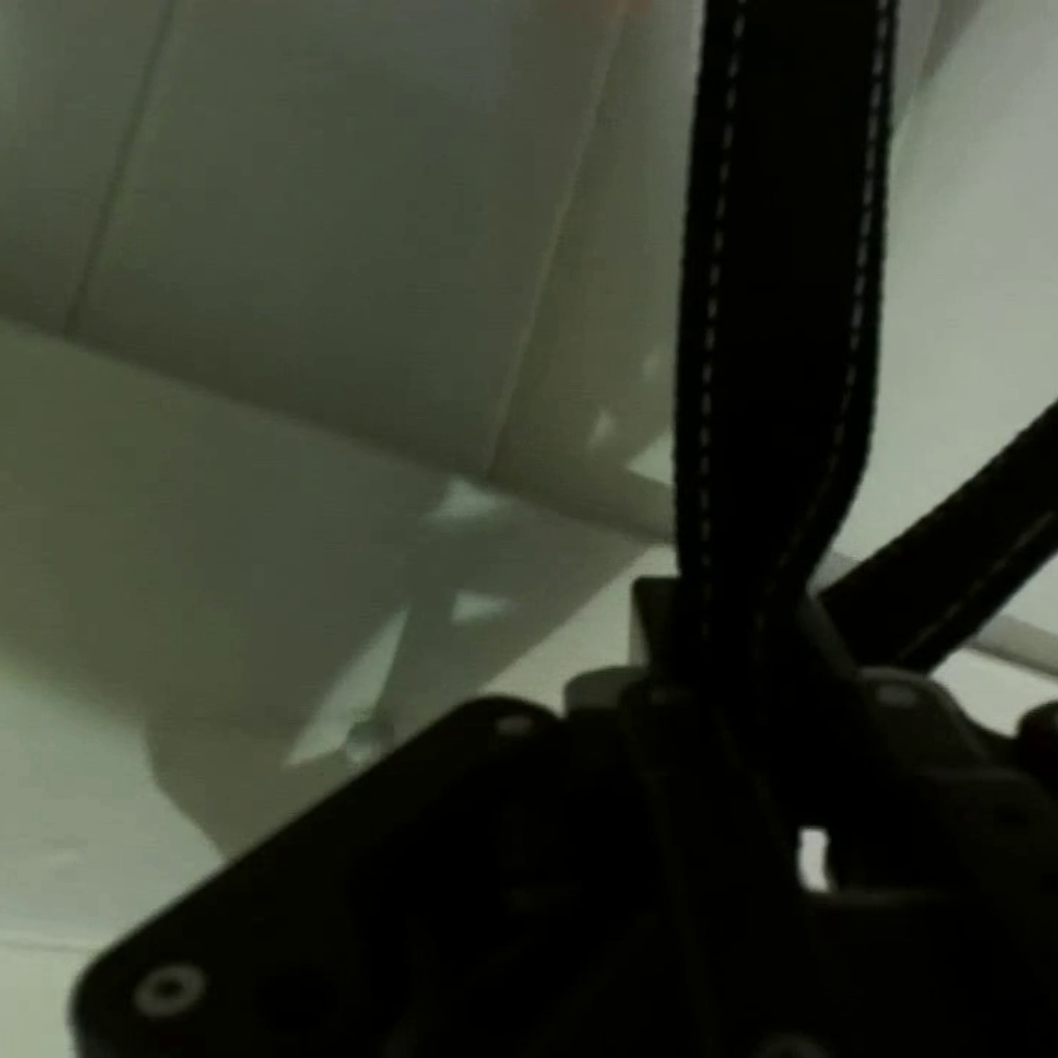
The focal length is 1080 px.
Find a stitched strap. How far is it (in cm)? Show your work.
Position in the image: (782, 232)
Opposite edges: (680, 329), (875, 340)
Apparent span = √((875 - 680)² + (340 - 329)²) = 195 px
Actual span ≈ 2.4 cm
Distance from the camera = focal length · actual span / apparent span = 1080 · 2.4 / 195 = 13.3 cm
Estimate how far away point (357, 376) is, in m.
0.204
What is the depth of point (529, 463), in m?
0.222
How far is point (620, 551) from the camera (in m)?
0.214
